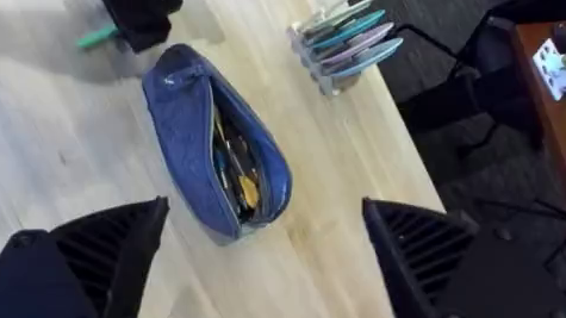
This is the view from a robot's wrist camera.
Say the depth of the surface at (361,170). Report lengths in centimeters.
about 68.6 centimeters
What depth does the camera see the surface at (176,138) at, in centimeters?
about 48.9 centimeters
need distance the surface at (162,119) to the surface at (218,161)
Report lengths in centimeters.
about 8.1 centimeters
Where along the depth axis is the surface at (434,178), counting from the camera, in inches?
about 83.9 inches
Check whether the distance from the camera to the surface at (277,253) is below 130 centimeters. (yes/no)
yes
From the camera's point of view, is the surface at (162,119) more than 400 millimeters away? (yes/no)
yes
